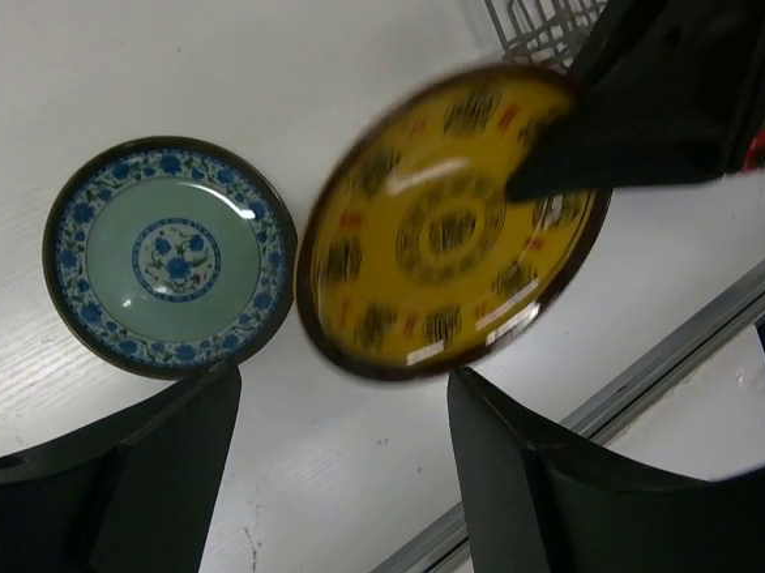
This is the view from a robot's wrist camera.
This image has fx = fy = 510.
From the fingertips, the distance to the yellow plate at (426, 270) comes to 7.7cm.
